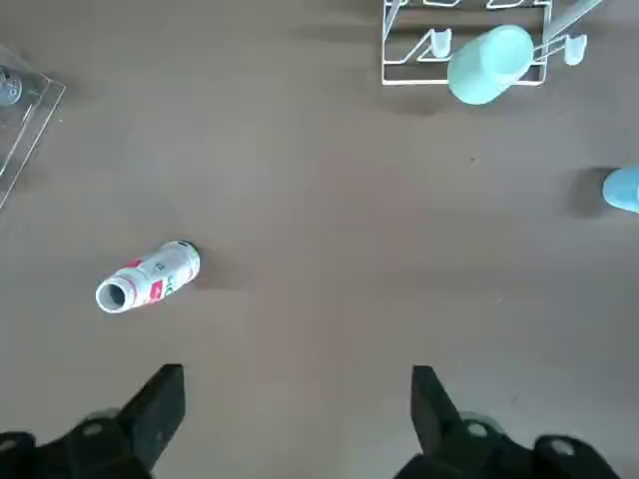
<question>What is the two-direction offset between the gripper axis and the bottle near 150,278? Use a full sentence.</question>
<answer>The alignment correction needed for the bottle near 150,278 in the end effector's frame is 19.7 cm to the left and 2.7 cm down.</answer>
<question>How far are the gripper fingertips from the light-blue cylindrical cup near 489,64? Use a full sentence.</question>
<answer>Right now, the light-blue cylindrical cup near 489,64 is 38.8 cm from the gripper tips.</answer>
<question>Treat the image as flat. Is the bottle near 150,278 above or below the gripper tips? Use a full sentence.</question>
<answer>The bottle near 150,278 appears above the gripper tips in the image.</answer>
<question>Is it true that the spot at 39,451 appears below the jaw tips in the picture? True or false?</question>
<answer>True.</answer>
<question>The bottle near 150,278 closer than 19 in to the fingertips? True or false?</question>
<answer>true</answer>
